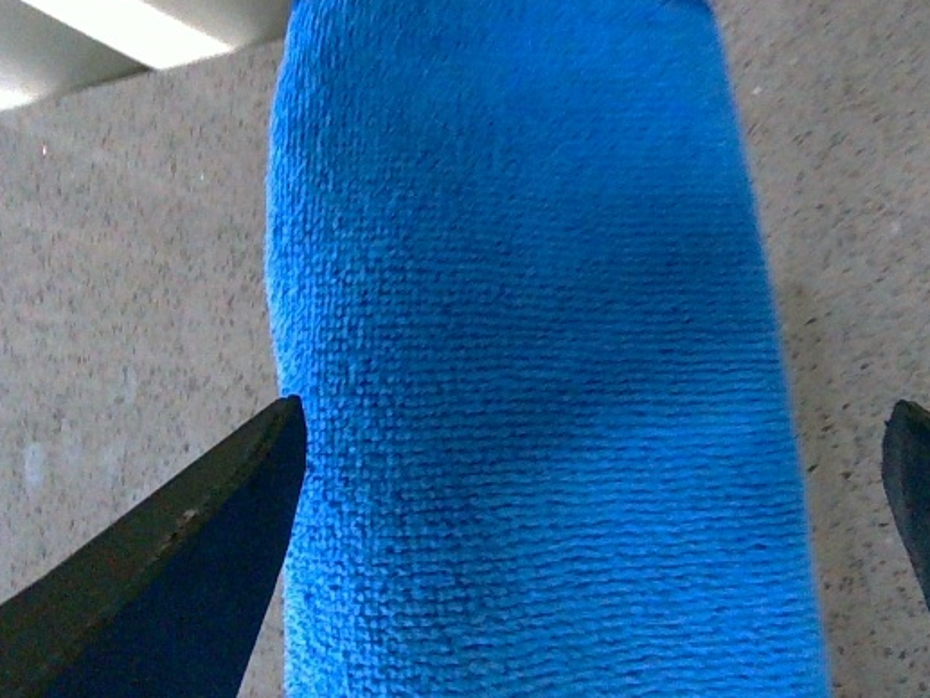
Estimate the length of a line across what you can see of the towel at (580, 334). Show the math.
Real size ≈ 10.2 cm
Edge pixels: (274, 350), (777, 325)
Size in pixels = √((777 - 274)² + (350 - 325)²) = 504 px
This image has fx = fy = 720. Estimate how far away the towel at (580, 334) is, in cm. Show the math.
Distance = focal length · real size / size in pixels = 720 · 10.2 / 504 = 14.6 cm
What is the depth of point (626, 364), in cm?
14.1
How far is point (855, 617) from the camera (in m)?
0.234
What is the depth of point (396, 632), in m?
0.122
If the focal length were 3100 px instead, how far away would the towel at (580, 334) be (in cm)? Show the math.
Distance = focal length · real size / size in pixels = 3100 · 10.2 / 504 = 62.7 cm
